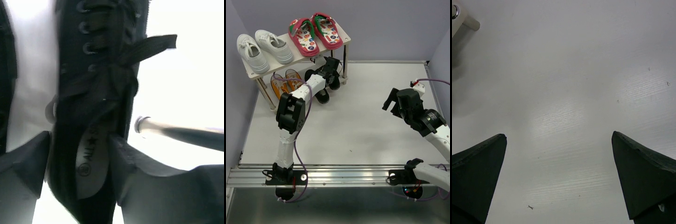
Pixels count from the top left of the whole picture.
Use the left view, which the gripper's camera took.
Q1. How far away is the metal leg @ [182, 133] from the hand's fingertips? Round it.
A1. 9 centimetres

